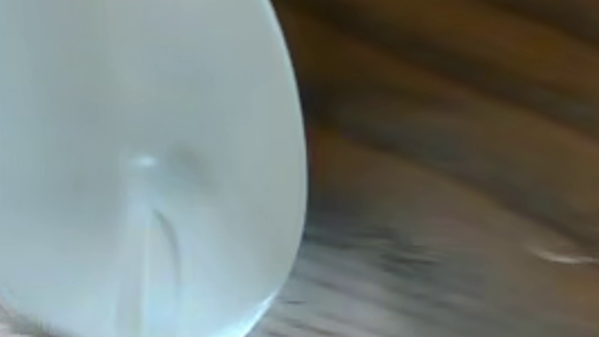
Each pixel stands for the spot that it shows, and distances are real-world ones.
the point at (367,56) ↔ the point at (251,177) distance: 2cm
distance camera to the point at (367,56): 8cm
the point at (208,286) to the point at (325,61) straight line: 3cm
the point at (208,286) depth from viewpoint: 9cm
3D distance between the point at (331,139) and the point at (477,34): 2cm
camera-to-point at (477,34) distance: 8cm
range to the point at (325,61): 8cm
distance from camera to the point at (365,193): 9cm
